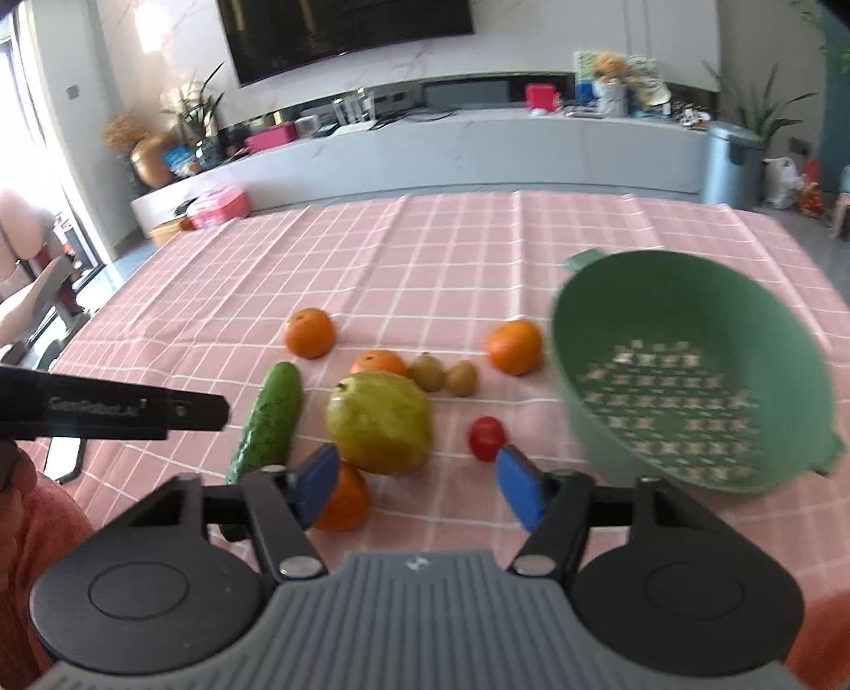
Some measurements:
Q: How wide is the big pear, so I know how far to open the claw?
1) 0.118 m
2) 0.062 m
A: 2
Q: How far is it from the big pear at column 380, row 422 over to the colander at column 691, row 371?
1) 0.240 m
2) 0.524 m
A: 1
Q: For the colander and the big pear, which is farther from the camera?
1) the colander
2) the big pear
A: 1
